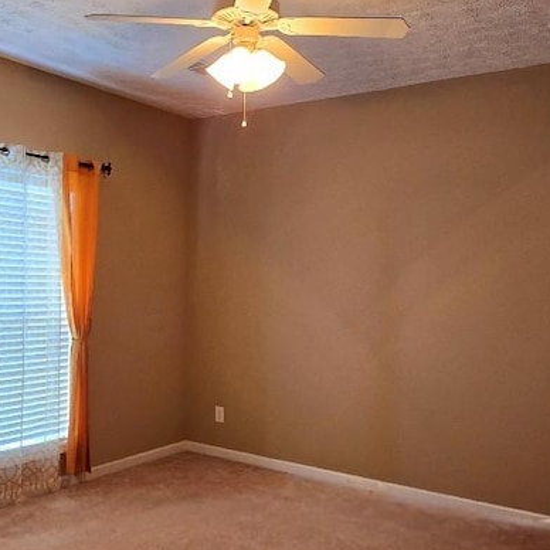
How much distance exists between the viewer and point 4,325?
400 centimetres

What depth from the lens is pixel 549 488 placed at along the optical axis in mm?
4031

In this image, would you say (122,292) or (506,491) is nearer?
(506,491)

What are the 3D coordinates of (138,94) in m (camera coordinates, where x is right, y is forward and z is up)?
(-0.93, 4.79, 1.23)

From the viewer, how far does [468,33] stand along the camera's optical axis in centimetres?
367

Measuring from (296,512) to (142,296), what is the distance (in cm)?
192

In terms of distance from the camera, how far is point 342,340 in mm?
4774

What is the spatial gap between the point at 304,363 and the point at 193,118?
209 cm

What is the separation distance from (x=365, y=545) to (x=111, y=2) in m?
2.94

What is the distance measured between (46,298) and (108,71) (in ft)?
4.71

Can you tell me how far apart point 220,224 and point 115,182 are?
0.90 meters

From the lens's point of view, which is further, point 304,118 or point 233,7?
point 304,118

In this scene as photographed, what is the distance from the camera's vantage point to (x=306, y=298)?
4934 mm

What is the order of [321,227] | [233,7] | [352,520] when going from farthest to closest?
[321,227] > [352,520] > [233,7]

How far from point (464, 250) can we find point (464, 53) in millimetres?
1127

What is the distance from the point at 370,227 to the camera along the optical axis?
15.4ft

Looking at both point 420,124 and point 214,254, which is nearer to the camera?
point 420,124

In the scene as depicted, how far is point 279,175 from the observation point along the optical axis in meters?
5.07

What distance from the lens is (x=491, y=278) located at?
13.9 feet

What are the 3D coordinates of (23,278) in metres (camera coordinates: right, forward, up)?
(-1.51, 4.11, -0.02)

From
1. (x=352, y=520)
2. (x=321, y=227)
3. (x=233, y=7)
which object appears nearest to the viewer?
(x=233, y=7)

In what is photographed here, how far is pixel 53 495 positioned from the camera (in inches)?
166

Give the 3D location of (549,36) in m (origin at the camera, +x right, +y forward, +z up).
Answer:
(1.37, 3.70, 1.19)
